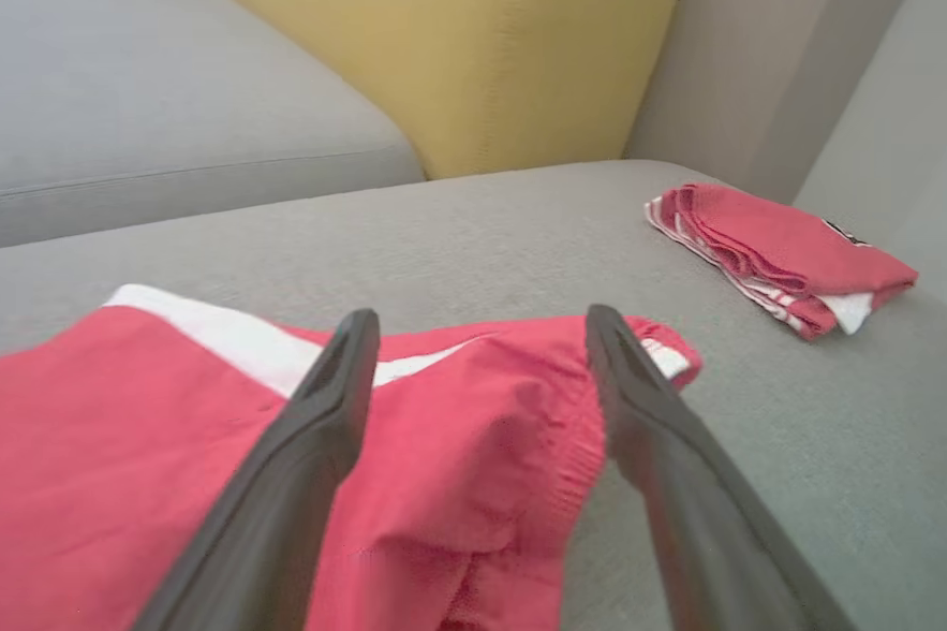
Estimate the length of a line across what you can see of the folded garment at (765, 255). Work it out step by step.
True size ≈ 18.6 cm
Opposite edges: (654, 198), (873, 310)
Size in the image = √((873 - 654)² + (310 - 198)²) = 246 px
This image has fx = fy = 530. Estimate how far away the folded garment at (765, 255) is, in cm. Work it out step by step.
Depth = focal length · true size / size in the image = 530 · 18.6 / 246 = 40.1 cm
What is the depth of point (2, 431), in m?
0.166
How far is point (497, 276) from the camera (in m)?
0.350
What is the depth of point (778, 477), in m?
0.264
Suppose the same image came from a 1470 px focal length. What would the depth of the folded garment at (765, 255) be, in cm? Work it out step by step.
Depth = focal length · true size / size in the image = 1470 · 18.6 / 246 = 111.1 cm
